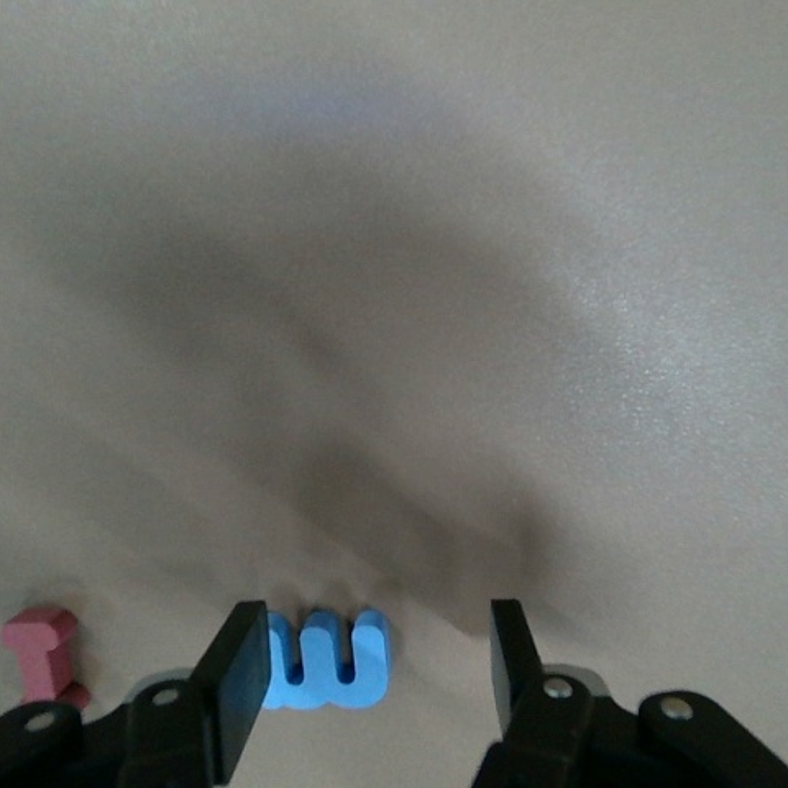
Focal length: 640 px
To slide the red letter located at <43, 649> until it touches the blue letter located at <325, 660>, which way, left or right, must the red letter located at <43, 649> be pushed as seen in the image?

Right

If the image were spun half a turn in its own plane, would the blue letter located at <325, 660> lie to the right or left of the red letter located at <43, 649>?

Left

